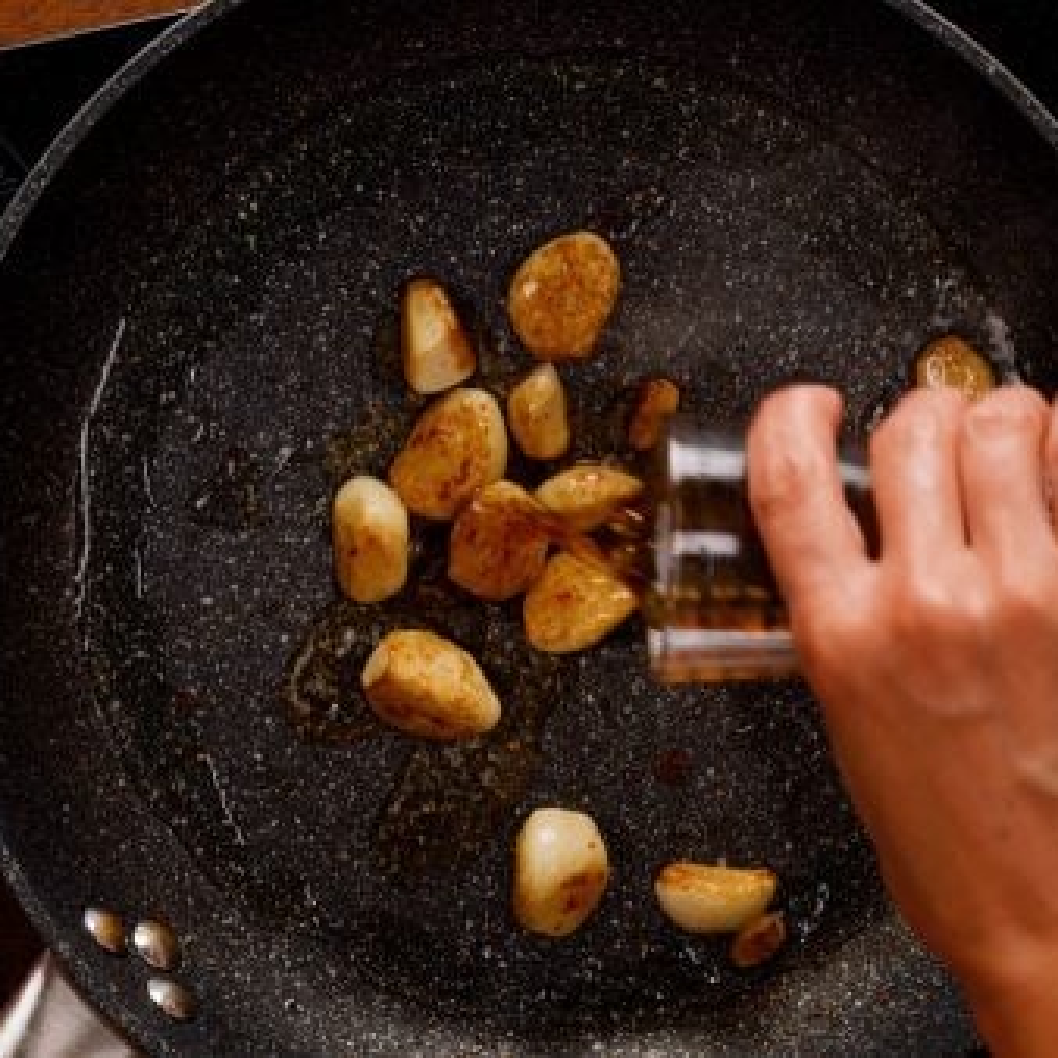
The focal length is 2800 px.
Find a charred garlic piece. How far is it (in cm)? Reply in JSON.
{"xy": [430, 687], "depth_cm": 59.7}
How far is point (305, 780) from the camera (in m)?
0.61
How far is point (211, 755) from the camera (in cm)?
61.5
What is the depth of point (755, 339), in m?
0.62
